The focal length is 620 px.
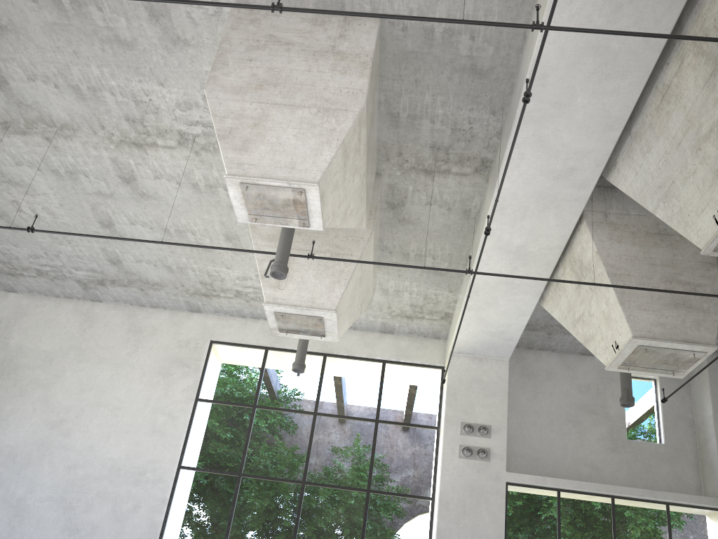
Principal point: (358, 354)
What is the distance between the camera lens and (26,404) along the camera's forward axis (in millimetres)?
14954

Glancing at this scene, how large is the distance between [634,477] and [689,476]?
4.09ft

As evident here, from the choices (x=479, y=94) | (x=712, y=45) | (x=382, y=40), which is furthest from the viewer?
(x=479, y=94)

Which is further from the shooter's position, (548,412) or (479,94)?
(548,412)

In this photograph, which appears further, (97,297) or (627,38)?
(97,297)

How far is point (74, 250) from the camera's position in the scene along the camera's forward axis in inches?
551

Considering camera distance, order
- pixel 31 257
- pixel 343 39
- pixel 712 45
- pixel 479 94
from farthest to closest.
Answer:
1. pixel 31 257
2. pixel 479 94
3. pixel 343 39
4. pixel 712 45

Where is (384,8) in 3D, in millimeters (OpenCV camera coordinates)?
(322, -4367, 7755)

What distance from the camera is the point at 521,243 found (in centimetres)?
1048

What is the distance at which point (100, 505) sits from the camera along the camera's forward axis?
13889 millimetres

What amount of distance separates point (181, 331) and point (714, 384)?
12872mm

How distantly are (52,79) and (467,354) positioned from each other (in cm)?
977

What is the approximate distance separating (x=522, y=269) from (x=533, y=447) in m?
5.02

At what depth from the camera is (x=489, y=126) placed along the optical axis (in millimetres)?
9246

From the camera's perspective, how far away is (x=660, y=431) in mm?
14661

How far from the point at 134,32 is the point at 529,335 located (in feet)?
34.1

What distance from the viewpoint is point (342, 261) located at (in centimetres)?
920

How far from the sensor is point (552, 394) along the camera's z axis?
1493cm

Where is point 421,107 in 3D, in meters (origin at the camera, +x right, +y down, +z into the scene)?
(0.92, -3.65, 9.10)

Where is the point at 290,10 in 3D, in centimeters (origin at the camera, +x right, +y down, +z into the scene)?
(-62, -314, 563)

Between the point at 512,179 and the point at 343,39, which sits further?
the point at 512,179

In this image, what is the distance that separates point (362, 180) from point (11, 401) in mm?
11406

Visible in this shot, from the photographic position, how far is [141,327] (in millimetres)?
15836
